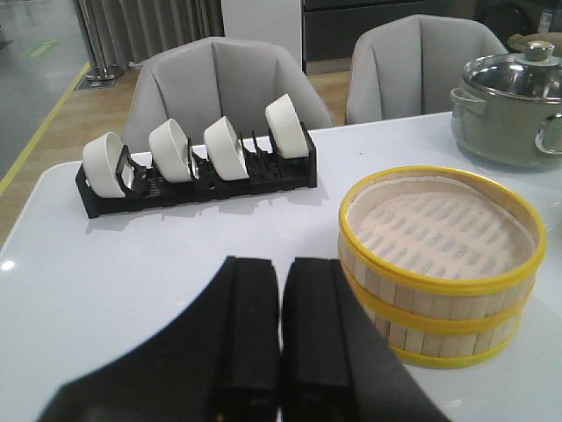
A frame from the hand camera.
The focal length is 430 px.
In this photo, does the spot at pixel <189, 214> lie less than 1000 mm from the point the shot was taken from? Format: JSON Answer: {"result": true}
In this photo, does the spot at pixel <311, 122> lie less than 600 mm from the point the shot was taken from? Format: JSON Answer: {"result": false}
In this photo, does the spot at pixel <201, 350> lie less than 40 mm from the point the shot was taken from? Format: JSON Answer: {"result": false}
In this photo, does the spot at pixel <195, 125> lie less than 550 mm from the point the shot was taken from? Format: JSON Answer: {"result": false}
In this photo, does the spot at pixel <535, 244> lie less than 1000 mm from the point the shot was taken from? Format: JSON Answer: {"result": true}
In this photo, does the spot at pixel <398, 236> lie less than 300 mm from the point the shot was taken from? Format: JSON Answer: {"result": false}
